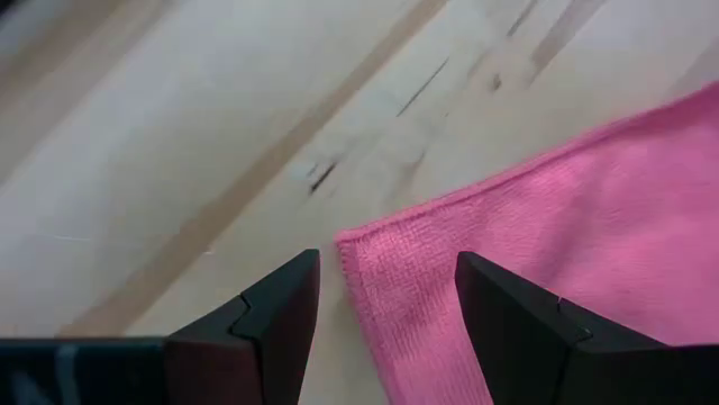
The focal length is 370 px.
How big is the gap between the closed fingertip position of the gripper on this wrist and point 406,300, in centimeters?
2.1

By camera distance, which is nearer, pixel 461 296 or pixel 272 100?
pixel 461 296

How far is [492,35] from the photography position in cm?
13.5

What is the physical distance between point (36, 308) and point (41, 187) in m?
0.04

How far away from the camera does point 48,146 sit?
11.3 cm

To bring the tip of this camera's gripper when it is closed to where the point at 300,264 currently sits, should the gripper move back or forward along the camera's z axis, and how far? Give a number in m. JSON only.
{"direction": "back", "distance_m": 0.018}

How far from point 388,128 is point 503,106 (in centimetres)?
4.5

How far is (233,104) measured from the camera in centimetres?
12.1

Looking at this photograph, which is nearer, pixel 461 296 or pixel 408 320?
pixel 461 296

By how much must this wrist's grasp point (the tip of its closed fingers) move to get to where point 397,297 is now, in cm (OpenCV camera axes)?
(0.2, 1.2, 1.5)

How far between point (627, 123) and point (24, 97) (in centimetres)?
21.1

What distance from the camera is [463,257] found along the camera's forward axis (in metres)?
0.10

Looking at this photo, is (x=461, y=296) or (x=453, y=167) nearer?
(x=461, y=296)

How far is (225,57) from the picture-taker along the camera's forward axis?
0.12 meters

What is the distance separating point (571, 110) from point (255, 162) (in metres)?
0.12

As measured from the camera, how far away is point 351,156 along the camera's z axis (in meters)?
0.13

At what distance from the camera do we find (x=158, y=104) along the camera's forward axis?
0.386ft

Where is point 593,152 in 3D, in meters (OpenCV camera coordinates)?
(0.088, -0.020, 0.138)

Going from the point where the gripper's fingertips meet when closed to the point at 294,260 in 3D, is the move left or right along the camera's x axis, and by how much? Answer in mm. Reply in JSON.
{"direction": "left", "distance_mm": 28}

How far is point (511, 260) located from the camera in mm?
130

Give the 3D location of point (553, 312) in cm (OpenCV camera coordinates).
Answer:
(3.6, 2.0, 6.7)

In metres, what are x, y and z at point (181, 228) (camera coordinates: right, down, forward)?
(-0.058, 0.007, 0.117)

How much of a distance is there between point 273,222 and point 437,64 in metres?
0.08

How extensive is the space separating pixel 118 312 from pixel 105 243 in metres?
0.02

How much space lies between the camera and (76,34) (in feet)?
0.38
